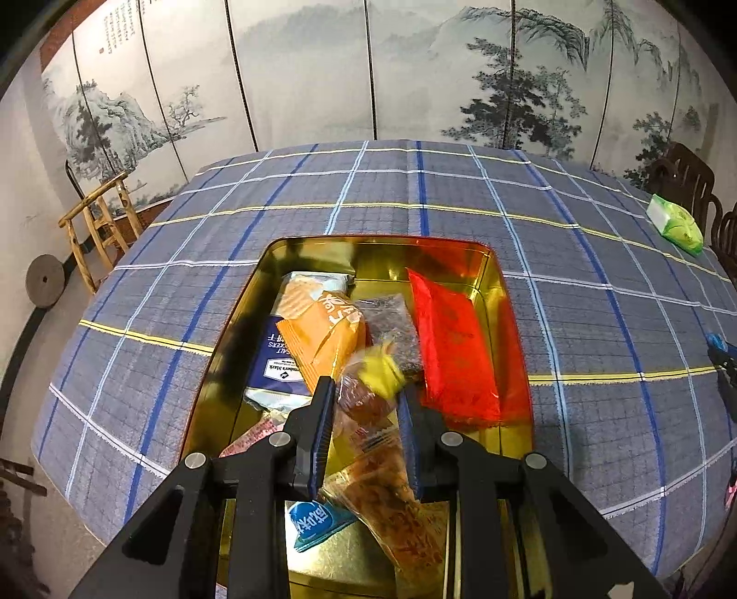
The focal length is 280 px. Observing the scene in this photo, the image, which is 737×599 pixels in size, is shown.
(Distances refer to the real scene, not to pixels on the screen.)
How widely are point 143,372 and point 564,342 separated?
37.1 cm

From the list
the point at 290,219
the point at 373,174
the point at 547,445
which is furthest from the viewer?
the point at 373,174

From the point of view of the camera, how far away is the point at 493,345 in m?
0.183

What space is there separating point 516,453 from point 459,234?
0.225 m

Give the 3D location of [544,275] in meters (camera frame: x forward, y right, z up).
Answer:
(0.240, 0.175, 0.037)

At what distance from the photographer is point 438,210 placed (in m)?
0.314

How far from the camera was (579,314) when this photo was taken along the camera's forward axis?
208 mm

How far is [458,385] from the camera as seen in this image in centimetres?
14.9

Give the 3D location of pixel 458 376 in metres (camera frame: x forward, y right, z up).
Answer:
(0.152, 0.052, -0.036)

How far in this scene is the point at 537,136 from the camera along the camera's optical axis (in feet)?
2.598

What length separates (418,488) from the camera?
62 mm

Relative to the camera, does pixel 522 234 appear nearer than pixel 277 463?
No

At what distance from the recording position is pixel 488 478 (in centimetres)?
5.7

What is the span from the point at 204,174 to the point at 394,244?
1.767ft

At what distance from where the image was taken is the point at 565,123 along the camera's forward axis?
72.2 cm

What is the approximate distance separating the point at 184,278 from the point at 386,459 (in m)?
0.287

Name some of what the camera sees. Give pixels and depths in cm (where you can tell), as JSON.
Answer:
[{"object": "blue-and-white cracker pack", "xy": [277, 364], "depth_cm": 17.9}, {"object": "bamboo chair", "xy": [99, 217]}, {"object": "open gold-lined tin", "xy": [378, 240], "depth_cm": 20.8}, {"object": "painted folding screen", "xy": [323, 69]}]

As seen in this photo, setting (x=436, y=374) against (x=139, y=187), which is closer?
(x=436, y=374)
